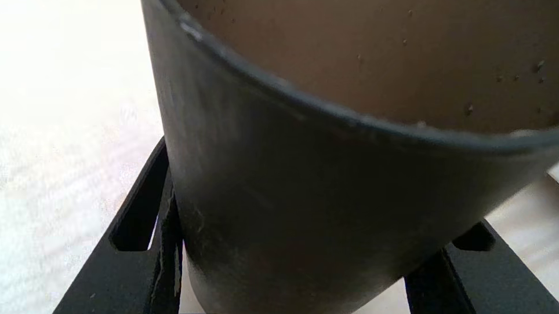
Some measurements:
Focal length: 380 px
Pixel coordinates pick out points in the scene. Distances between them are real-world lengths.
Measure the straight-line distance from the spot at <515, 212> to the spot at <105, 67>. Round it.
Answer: 8 inches
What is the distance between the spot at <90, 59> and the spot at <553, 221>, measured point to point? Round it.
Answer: 9 inches
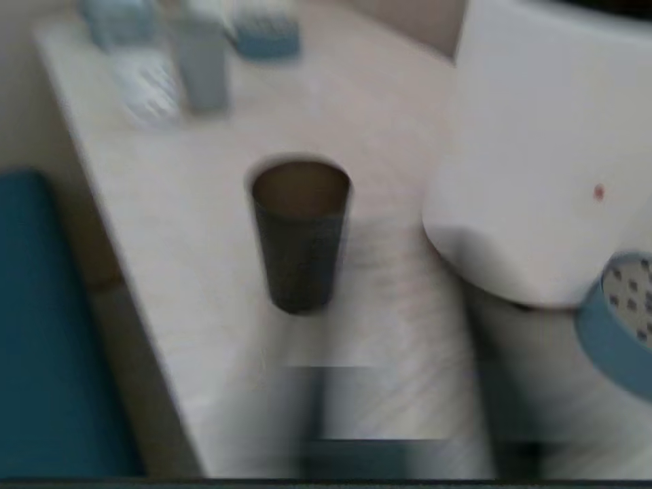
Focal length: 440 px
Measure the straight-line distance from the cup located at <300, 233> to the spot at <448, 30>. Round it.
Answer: 58 inches
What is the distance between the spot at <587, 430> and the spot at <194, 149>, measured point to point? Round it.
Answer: 21 inches
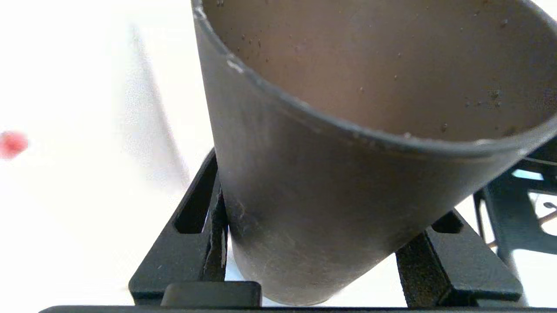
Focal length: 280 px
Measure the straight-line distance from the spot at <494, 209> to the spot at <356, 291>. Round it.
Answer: 9 inches
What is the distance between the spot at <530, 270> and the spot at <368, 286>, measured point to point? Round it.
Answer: 7 inches
